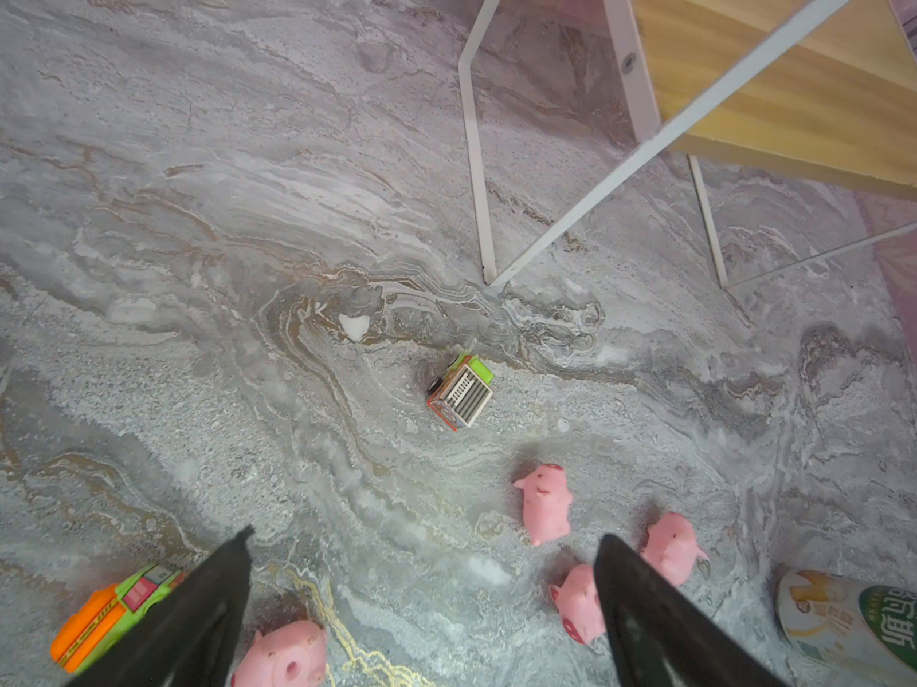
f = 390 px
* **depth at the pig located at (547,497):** 253 mm
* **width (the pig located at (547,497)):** 33 mm
